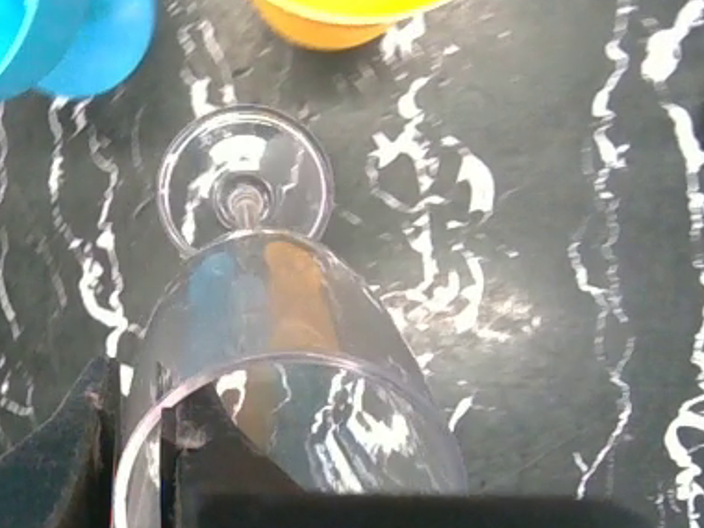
Input: Distance of pixel 582,480 relative to pixel 63,199, in centimetres? Leave out the unit.
Output: 27.6
Input: Estimate the distance that separates pixel 143,86 and pixel 378,158. Give it in centimetres. Leave out the unit.
Output: 11.0
Input: If I'm looking through this camera, how far away is pixel 143,86, in centimetres? Leave out the unit.
Output: 35.3
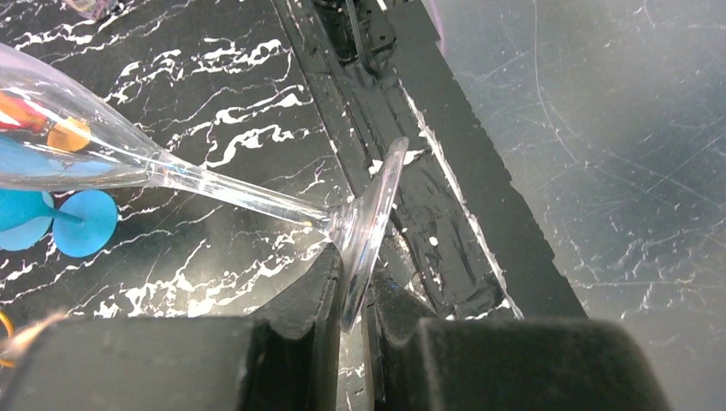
Input: Distance of pixel 139,230 relative to pixel 253,66, in centimetres? Leave out the unit.
Output: 22.2
Input: Estimate the distance that separates pixel 628,38 and pixel 702,111. Give it in centimetres. Leave out the unit.
Output: 10.4
Input: If I'm looking through this camera, how far away is pixel 500,25, in centimetres? Leave out the unit.
Output: 40.8
